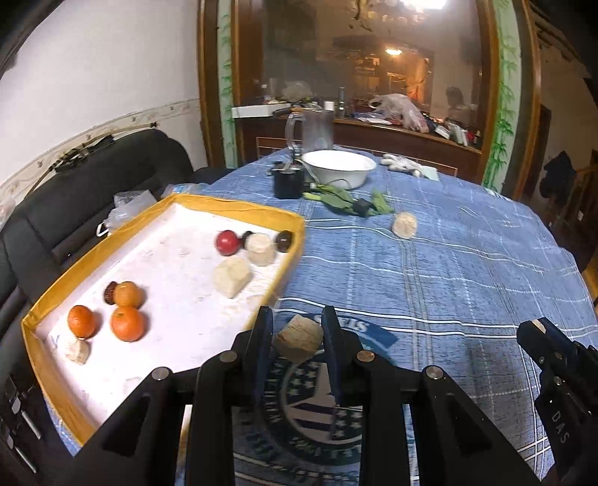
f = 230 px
**In this image, is the surface at <264, 318> over 0.2 m away from the camera? (Y/N)**
N

**Tell me by how much the surface at <220, 113> is farther from the camera than the surface at <111, 245>. (Unit: m) Number only.**
0.954

**Tell me: the surface at <413, 276> or the surface at <223, 127>, which is nearer the camera?**
surface at <413, 276>

**Which of these is closer to the viewer: the surface at <272, 387> or the surface at <157, 278>?**
surface at <272, 387>

**How far are the surface at <264, 318> and the surface at <413, 276> from each other in m? Number only.**
0.217

**Measure the straight-line distance from the surface at <111, 245> to the surface at <220, 113>. (Unit: m) Number only.**
1.297

